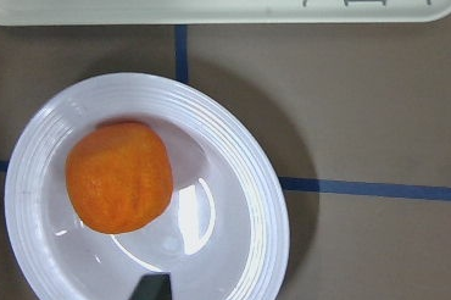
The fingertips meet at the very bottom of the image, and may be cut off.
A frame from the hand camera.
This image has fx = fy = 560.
Tell me how much farther the gripper must advance to line up with the orange.
[1] 9 inches [2] 4 inches [3] 13 inches [4] 5 inches
Answer: [1]
Tell me how much farther the gripper must advance to line up with the round plate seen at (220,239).
[1] 10 inches [2] 6 inches
Answer: [1]
how much to nudge the hand left or right for the orange
[1] right by 5 inches [2] left by 5 inches
Answer: [2]
how much do we shift the wrist sideways to center the fingers on the round plate
[1] right by 3 inches [2] left by 3 inches
Answer: [2]
